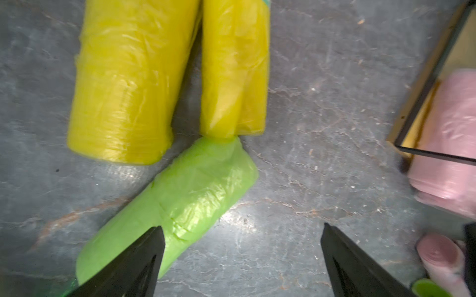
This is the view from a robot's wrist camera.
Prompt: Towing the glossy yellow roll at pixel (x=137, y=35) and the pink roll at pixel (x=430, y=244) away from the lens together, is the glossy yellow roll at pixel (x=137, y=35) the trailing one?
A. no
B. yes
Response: B

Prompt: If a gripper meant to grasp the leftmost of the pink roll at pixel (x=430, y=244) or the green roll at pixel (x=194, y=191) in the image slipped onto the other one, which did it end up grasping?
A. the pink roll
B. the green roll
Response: A

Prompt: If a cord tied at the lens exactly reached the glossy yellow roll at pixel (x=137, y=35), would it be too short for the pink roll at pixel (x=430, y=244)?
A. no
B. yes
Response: B

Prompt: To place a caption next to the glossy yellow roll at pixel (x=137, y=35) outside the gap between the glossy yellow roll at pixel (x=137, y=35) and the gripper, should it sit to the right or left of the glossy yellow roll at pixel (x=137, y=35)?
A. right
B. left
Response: B

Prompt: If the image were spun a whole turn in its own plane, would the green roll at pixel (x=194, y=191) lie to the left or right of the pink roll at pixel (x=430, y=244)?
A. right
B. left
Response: B

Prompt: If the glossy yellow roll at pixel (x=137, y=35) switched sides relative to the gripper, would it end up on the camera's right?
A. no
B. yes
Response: B

